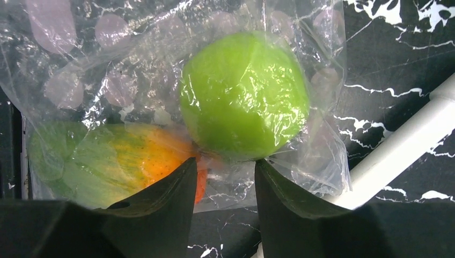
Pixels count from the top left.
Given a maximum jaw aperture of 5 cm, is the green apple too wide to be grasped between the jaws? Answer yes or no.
yes
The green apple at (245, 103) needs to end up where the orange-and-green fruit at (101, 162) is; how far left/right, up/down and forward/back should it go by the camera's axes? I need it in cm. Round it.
left 8 cm, down 3 cm and forward 3 cm
